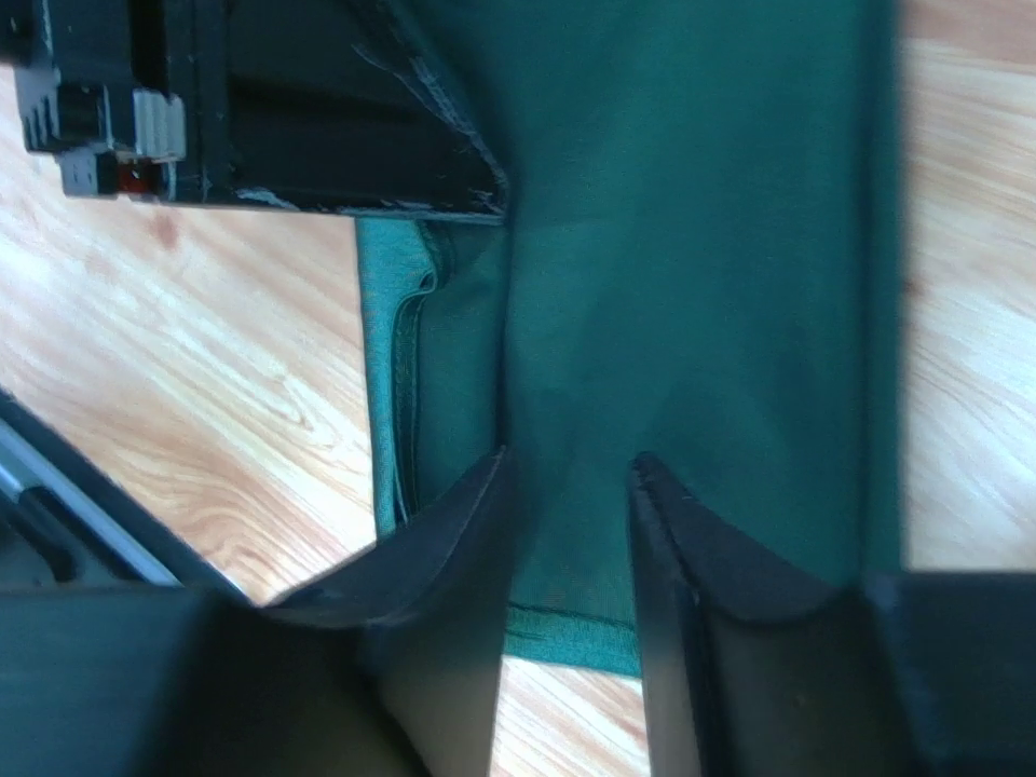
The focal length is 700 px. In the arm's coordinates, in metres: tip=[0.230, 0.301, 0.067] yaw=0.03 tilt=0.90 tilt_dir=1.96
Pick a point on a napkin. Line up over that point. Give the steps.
Napkin: pixel (687, 243)
Going straight down, the gripper lands at: (647, 438)
Offset right in the image: about 0.013 m
Offset up in the image: about 0.054 m
Image right, in the arm's axes = (cos(yaw), sin(yaw)) = (cos(0.03), sin(0.03)) = (1.000, 0.030)
Image up, in the arm's axes = (-sin(yaw), cos(yaw)) = (-0.030, 1.000)
Move = offset right * image right + offset up * image up = 0.013 * (1.000, 0.030) + 0.054 * (-0.030, 1.000) = (0.011, 0.054) m
New position = tip + move = (0.230, 0.301) + (0.011, 0.054) = (0.241, 0.355) m
Length of the move = sqrt(0.011^2 + 0.054^2) = 0.055 m
Already lined up (within 0.02 m)? 0.055 >= 0.02, so no
